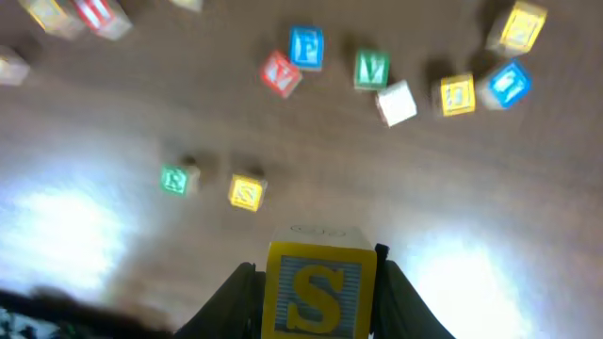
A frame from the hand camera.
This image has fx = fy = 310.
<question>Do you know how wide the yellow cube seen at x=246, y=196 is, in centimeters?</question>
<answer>Best guess: 3.7cm.</answer>
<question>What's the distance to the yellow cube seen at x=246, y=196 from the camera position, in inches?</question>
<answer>It's roughly 13.6in from the lens.</answer>
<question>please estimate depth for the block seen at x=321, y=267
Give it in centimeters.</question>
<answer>It's 7.6cm away.</answer>
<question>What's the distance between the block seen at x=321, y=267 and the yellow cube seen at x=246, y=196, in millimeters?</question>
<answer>Around 276mm, point to point.</answer>
